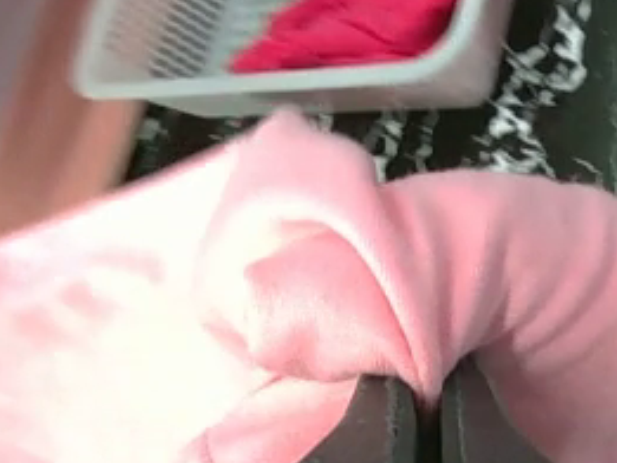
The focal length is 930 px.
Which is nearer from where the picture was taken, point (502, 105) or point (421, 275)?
point (421, 275)

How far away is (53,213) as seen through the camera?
2.659 feet

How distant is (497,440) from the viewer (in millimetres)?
100

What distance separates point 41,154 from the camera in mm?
858

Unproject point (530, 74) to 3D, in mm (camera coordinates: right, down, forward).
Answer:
(152, -107, 620)

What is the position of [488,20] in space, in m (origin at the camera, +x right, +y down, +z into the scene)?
(0.116, -0.136, 0.589)

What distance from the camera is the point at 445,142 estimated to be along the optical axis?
2.096 feet

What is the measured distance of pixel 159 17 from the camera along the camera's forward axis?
78.0cm

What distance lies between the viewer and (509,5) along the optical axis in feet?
2.104

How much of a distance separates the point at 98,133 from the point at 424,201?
71.6cm

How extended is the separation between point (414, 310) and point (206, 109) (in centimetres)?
64.4

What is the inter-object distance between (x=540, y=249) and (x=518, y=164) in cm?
47.1

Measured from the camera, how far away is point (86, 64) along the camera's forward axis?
73.5 cm

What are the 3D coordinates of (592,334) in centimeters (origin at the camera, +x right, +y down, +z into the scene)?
(4.7, 1.7, 14.7)

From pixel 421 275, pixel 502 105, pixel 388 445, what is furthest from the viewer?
pixel 502 105

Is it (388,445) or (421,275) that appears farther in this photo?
(421,275)

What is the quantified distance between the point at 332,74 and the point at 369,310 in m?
0.464

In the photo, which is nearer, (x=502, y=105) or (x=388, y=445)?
(x=388, y=445)

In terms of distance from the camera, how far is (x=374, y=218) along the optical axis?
12.8cm

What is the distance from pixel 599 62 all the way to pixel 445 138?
116 millimetres

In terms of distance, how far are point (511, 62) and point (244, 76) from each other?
7.17 inches

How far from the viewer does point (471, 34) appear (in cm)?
52.9

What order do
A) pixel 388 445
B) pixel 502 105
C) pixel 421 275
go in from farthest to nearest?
pixel 502 105 → pixel 421 275 → pixel 388 445
